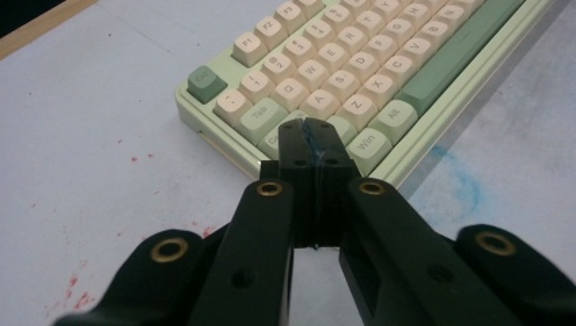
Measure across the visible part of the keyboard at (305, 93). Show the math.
True size ≈ 18.2 cm
Endpoints: (175, 93), (476, 93)
Size in the image = 476 - 175 = 301 px
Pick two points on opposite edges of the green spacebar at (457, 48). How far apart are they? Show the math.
True size ≈ 1.7 cm
Endpoints: (448, 40), (470, 60)
Size in the image = √((470 - 448)² + (60 - 40)²) = 30 px
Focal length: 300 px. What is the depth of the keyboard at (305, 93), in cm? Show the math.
Depth = focal length · true size / size in the image = 300 · 18.2 / 301 = 18.1 cm
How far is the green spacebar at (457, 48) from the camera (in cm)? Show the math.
Depth = focal length · true size / size in the image = 300 · 1.7 / 30 = 17.0 cm
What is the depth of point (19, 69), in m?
0.28
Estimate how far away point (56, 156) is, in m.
0.22
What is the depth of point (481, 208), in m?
0.15
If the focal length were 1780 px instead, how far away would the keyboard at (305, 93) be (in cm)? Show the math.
Depth = focal length · true size / size in the image = 1780 · 18.2 / 301 = 107.6 cm
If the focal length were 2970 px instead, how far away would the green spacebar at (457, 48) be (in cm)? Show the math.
Depth = focal length · true size / size in the image = 2970 · 1.7 / 30 = 168.3 cm
